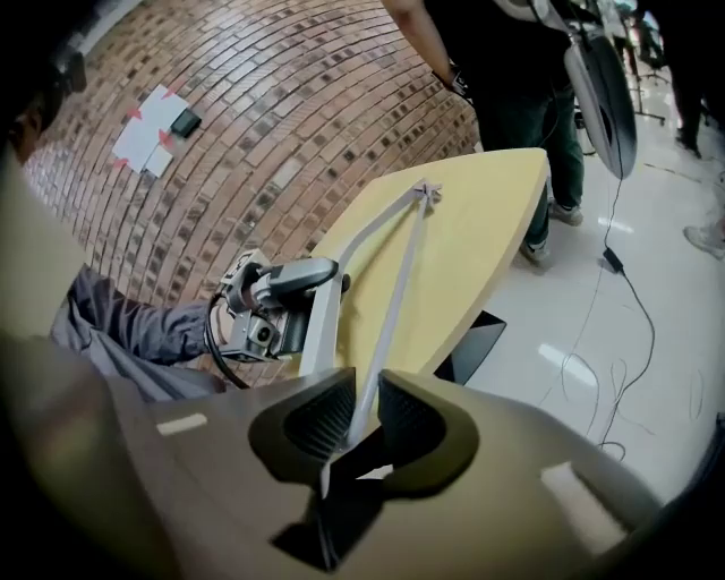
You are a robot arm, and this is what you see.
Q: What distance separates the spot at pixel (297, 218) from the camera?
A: 59.2 cm
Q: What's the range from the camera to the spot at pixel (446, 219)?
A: 24.3 cm
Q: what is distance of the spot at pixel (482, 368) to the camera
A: 67.5 cm
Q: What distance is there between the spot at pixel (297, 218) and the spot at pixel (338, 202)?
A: 17.1 cm
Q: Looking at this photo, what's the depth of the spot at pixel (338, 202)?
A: 63.7 cm
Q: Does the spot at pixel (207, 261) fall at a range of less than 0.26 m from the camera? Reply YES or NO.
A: NO
